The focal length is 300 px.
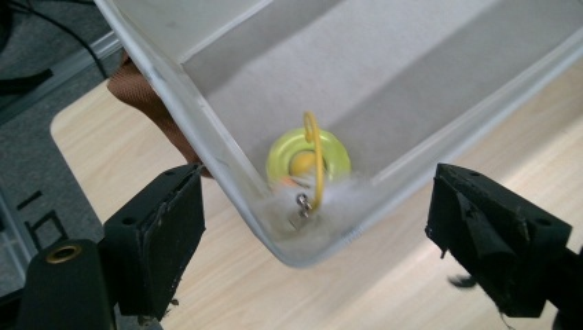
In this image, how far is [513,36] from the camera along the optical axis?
0.36 m

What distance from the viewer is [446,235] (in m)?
0.09

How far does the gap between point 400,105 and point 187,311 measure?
34.9 centimetres

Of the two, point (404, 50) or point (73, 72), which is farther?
point (73, 72)

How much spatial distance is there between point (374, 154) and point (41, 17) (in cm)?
147.0

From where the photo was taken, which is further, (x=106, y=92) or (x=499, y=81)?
(x=106, y=92)

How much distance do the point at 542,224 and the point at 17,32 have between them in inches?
65.92

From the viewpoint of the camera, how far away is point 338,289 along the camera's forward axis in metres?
0.34

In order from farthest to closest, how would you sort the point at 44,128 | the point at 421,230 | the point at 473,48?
the point at 44,128 → the point at 473,48 → the point at 421,230

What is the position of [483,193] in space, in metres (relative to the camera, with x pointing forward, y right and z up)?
(0.077, 0.050, -0.007)

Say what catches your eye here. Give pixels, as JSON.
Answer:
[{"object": "yellow-green ring toy", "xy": [310, 156]}]

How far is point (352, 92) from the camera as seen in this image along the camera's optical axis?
1.200 feet

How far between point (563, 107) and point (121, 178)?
0.54 m

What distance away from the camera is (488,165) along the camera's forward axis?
34.7 cm

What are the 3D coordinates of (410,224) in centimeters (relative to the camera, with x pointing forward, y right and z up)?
(34.2, 13.7, -6.8)

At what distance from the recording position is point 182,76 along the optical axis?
0.38m

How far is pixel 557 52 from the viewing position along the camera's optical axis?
1.156 ft

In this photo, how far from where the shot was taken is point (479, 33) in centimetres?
36.6
